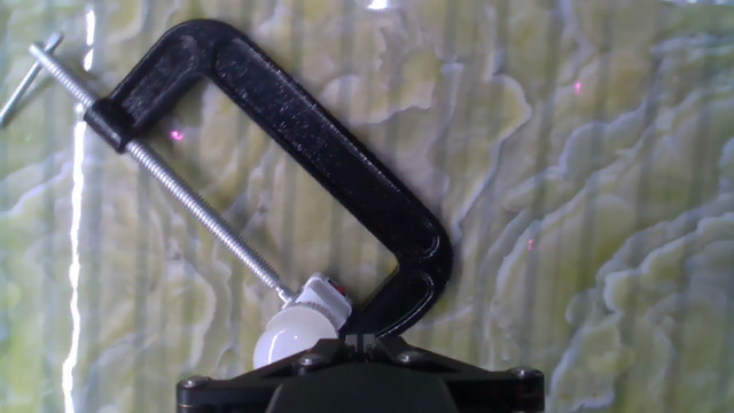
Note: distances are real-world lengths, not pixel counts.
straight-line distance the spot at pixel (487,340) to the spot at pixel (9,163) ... 41 centimeters.
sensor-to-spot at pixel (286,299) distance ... 40 centimeters.
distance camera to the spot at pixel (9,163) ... 42 centimeters.
